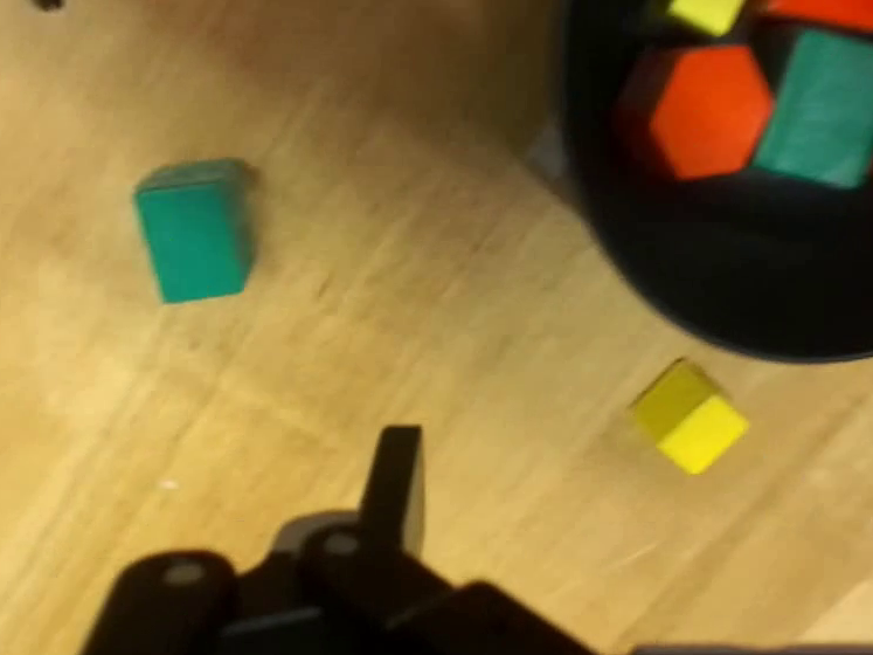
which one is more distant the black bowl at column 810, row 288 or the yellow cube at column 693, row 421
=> The yellow cube, by depth.
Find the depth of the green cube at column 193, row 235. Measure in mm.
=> It's 238 mm away.
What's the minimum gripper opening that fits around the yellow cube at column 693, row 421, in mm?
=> Looks like 37 mm.
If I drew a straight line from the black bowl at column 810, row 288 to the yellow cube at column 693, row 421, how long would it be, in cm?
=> roughly 6.8 cm
